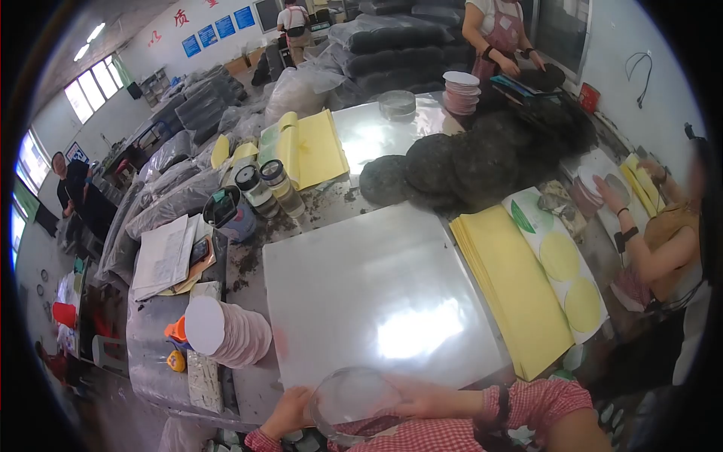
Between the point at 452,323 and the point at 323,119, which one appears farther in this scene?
the point at 323,119

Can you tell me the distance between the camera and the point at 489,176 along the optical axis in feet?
1.87

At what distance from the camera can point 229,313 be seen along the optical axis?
41.1 cm

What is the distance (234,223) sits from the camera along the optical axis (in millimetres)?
607

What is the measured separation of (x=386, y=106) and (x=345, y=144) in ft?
0.90

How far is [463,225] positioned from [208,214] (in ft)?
2.51

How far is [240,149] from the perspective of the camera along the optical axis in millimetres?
872

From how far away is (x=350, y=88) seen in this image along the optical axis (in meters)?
1.55

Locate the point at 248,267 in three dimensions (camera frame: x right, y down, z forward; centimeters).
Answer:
(-35.5, 11.9, 63.4)

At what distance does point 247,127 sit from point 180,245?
166.0 centimetres

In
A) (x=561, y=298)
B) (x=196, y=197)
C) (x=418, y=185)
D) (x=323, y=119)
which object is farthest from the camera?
(x=323, y=119)

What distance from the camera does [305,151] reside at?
32.98 inches

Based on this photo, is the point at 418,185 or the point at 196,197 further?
the point at 196,197

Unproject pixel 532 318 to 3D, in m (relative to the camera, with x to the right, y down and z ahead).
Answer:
(0.414, 0.223, 0.428)

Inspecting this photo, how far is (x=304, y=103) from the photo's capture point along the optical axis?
1.72 metres

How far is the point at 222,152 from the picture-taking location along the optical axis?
804mm

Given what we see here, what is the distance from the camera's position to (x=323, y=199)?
0.73 m

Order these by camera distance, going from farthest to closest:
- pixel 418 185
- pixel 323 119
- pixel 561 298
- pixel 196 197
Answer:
pixel 323 119, pixel 196 197, pixel 418 185, pixel 561 298

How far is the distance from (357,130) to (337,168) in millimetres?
235

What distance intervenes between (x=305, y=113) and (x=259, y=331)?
188.4 cm

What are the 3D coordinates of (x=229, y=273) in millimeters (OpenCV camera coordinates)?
(-428, 144, 631)

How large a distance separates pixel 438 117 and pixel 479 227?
57.0 cm
